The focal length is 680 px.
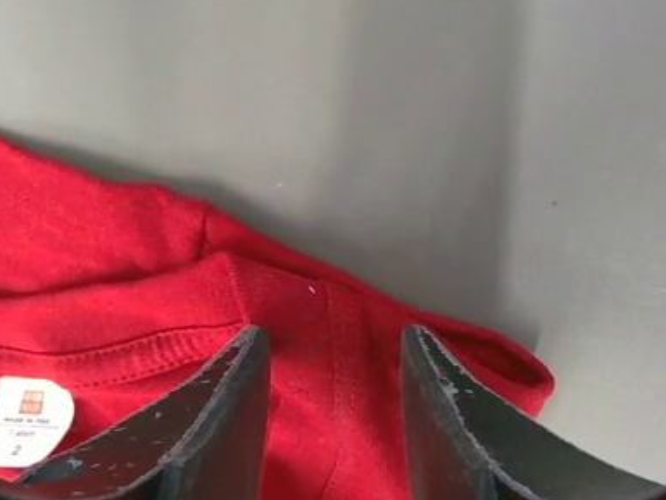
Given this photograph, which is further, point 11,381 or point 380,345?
point 11,381

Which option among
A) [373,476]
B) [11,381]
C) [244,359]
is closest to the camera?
[244,359]

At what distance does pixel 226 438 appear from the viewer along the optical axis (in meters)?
0.091

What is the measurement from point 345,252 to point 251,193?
25mm

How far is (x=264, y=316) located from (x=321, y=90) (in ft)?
0.178

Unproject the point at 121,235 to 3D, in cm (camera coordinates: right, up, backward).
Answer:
(-5.1, 0.4, -16.5)

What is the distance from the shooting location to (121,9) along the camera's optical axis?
5.71 inches

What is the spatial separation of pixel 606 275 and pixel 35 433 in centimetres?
15.3

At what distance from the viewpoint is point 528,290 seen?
0.487 feet

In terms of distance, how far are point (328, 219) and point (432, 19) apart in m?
0.048

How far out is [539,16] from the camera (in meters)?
0.127

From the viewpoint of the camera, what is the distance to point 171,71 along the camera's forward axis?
0.148 metres

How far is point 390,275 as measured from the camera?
15.5 centimetres

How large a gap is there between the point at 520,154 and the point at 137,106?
3.34 inches

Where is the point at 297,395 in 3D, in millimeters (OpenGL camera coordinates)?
(-8, -35, -164)

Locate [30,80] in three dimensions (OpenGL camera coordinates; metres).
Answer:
(-0.070, 0.039, -0.157)

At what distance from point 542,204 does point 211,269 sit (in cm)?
7.6

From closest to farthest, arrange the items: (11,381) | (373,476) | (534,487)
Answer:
(534,487) → (373,476) → (11,381)

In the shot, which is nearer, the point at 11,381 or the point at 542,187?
the point at 542,187

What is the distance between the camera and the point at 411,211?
0.484 ft

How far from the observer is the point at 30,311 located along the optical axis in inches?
7.06

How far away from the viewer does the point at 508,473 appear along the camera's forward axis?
73 millimetres

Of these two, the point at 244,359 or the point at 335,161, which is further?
the point at 335,161
